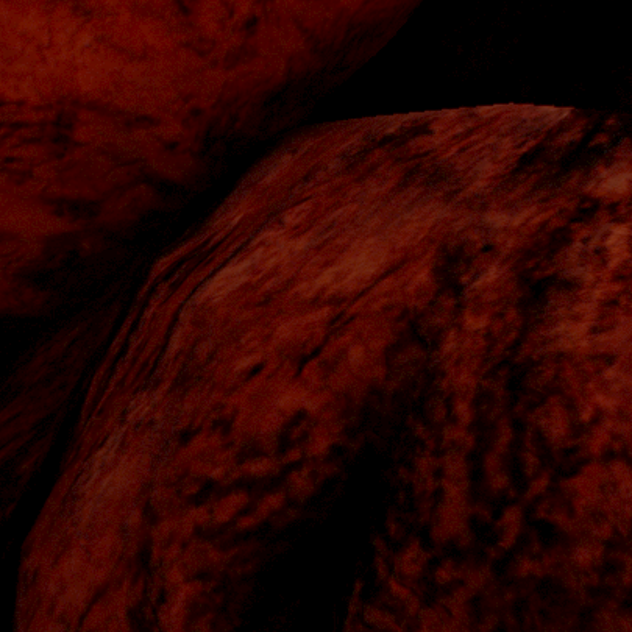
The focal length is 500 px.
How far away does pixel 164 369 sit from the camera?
2.57 metres

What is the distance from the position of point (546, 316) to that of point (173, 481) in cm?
158

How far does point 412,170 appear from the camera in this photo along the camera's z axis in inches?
113

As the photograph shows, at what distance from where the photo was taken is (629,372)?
1.50 meters

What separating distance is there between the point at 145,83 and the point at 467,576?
349cm

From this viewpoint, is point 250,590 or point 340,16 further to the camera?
point 340,16

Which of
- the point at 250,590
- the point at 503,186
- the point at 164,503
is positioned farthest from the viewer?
the point at 503,186

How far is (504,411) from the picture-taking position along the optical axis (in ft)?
5.11

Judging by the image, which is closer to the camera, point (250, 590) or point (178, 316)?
point (250, 590)

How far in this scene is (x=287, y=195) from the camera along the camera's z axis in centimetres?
331

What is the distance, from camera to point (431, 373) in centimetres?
187

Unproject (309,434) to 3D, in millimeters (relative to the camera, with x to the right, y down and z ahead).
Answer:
(-20, 473, 1956)

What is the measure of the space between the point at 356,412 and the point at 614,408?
91 cm

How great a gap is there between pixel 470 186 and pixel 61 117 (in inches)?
106

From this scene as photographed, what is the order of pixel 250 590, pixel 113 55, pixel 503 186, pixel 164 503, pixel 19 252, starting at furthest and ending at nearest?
pixel 19 252, pixel 113 55, pixel 503 186, pixel 164 503, pixel 250 590

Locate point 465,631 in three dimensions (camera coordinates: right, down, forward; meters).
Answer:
(0.44, 0.92, 1.39)

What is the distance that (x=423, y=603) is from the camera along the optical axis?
1471 mm

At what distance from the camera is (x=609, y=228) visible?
2010 mm

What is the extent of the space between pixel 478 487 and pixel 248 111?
349cm

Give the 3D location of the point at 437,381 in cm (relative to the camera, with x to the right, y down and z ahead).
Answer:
(46, 25, 182)

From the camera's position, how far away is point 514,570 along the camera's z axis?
1358mm

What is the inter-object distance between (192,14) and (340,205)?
166 centimetres

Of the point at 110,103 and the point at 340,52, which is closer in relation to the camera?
the point at 110,103
